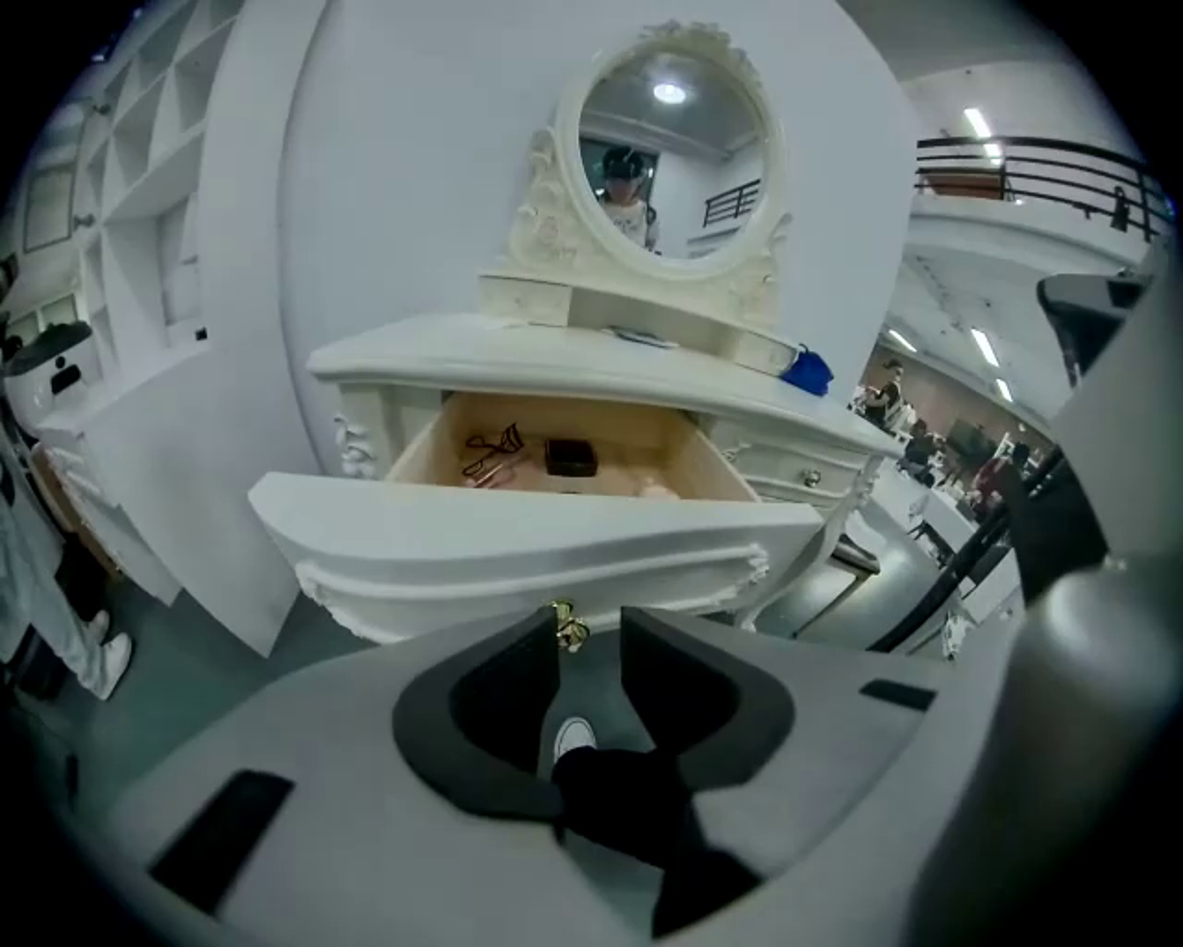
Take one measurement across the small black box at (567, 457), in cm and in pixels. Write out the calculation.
Actual span ≈ 6.6 cm
Opposite edges: (544, 457), (596, 457)
Apparent span = 596 - 544 = 52 px
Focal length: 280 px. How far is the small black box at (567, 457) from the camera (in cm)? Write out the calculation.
Depth = focal length · actual span / apparent span = 280 · 6.6 / 52 = 35.5 cm
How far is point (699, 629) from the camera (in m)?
0.074
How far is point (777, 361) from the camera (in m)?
0.558
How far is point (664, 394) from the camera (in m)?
0.288
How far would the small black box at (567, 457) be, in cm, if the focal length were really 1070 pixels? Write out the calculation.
Depth = focal length · actual span / apparent span = 1070 · 6.6 / 52 = 135.8 cm
